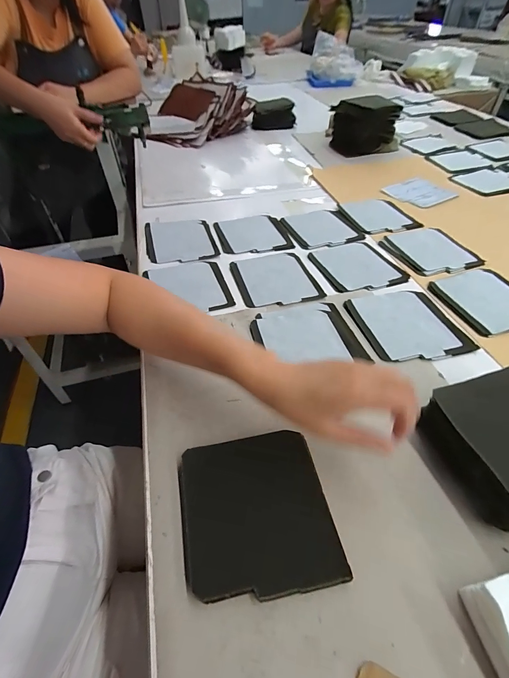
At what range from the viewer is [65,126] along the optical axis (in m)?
0.655

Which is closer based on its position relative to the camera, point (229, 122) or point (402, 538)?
point (402, 538)

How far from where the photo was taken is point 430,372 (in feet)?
1.369

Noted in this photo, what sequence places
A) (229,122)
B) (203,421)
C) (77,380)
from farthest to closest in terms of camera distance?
(77,380) > (229,122) > (203,421)

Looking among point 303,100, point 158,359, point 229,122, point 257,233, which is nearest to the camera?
point 158,359

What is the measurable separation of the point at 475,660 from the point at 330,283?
0.453 m

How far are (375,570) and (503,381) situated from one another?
231mm

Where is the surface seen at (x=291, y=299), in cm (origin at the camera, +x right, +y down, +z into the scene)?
(5.9, -6.3, 51.4)

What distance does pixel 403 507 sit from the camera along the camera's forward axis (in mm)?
306

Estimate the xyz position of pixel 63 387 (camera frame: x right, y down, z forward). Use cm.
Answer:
(-67.6, 17.2, 114.1)

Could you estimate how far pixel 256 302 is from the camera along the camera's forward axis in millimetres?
509

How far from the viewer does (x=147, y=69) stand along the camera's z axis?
1.714 meters

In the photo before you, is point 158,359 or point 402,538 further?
point 158,359

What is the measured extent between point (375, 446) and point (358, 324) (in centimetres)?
23.0

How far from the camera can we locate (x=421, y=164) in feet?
2.926

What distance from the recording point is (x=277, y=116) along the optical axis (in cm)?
109.3

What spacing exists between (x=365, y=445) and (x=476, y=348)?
0.258 meters

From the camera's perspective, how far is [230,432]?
0.355m

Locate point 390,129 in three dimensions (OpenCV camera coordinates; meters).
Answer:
(0.388, -0.601, 0.924)

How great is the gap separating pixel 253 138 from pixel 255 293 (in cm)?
83.4

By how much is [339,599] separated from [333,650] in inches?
1.25

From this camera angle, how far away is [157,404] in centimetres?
38.6

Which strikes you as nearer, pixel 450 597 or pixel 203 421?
pixel 450 597
